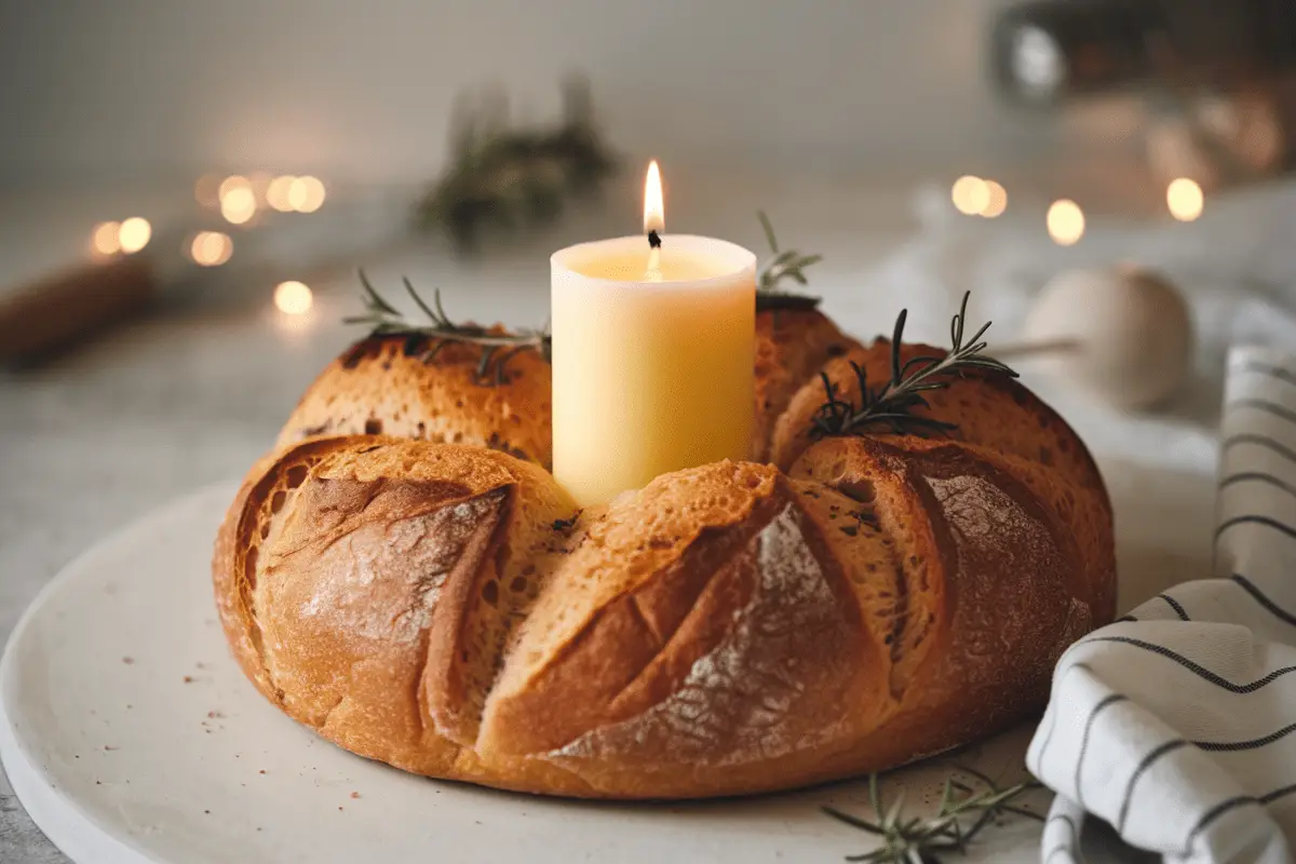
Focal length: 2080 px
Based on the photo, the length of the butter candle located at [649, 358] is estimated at 9.1cm.
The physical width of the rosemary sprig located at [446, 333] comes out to 2.4cm.
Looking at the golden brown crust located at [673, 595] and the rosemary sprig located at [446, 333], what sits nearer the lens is the golden brown crust.
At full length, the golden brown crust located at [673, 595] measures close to 24.5cm.
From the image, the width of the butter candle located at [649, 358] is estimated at 5.9cm.
